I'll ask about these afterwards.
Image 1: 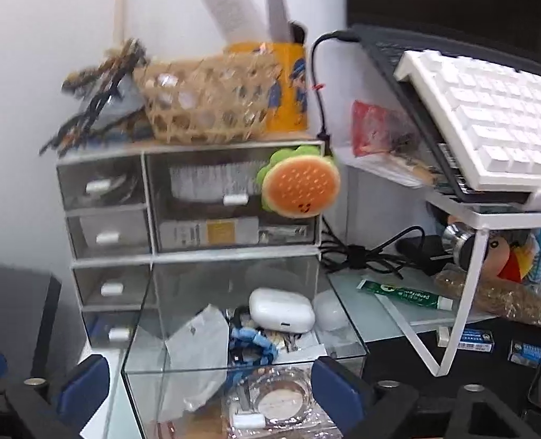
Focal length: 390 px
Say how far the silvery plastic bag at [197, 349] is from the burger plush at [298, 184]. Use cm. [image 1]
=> 15.8 centimetres.
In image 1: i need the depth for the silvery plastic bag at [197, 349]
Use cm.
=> 31.1 centimetres.
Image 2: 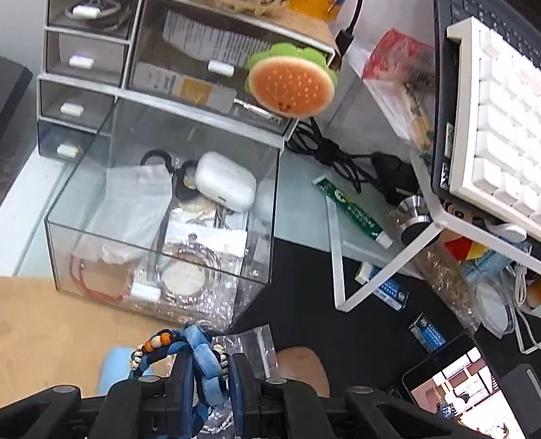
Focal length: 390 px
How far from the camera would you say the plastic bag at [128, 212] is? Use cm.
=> 31.4 centimetres.
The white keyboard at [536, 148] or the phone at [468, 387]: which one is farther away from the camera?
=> The phone.
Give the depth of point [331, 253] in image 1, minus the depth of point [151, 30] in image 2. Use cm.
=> 24.3 centimetres.
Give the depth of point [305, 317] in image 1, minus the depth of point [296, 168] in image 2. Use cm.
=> -14.4 centimetres.
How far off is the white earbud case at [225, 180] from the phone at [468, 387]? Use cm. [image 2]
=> 28.4 centimetres.
